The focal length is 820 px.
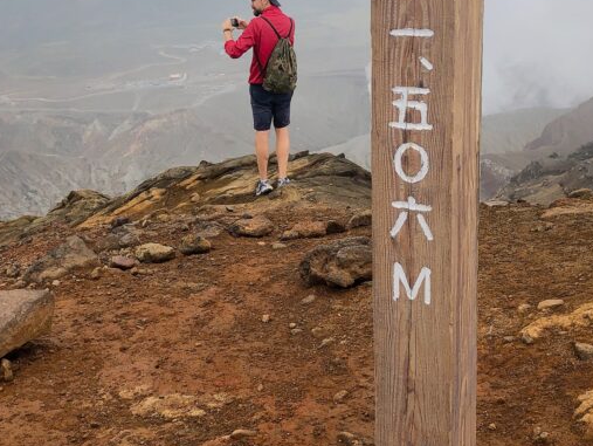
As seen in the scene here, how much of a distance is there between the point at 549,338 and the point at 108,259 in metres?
4.79

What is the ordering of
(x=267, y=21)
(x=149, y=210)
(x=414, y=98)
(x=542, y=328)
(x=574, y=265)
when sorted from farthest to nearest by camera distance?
(x=149, y=210), (x=267, y=21), (x=574, y=265), (x=542, y=328), (x=414, y=98)

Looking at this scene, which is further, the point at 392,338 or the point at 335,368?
the point at 335,368

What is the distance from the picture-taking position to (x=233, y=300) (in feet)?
24.4

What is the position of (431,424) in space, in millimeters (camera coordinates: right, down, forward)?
(471, 714, 3007)

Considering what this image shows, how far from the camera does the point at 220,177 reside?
13.1 m

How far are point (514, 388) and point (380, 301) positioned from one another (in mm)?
2676

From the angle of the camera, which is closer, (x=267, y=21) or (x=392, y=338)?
(x=392, y=338)

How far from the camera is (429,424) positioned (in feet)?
9.88

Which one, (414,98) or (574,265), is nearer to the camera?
(414,98)

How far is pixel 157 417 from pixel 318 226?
3932 mm

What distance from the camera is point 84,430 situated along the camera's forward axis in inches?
214

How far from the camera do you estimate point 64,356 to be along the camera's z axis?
652 cm

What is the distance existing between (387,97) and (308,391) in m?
3.34

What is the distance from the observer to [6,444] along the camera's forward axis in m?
5.30

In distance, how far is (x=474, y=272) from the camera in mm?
2986

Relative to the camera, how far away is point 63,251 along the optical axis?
885cm

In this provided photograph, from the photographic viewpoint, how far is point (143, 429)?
17.7 ft

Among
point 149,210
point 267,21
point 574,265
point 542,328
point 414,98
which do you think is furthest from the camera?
point 149,210

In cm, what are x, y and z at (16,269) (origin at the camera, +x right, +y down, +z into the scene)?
(-313, 53, 893)

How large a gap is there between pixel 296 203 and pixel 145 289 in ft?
10.7

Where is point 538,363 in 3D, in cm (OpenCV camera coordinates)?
(155, 90, 554)

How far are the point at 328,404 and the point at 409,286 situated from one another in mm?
2776
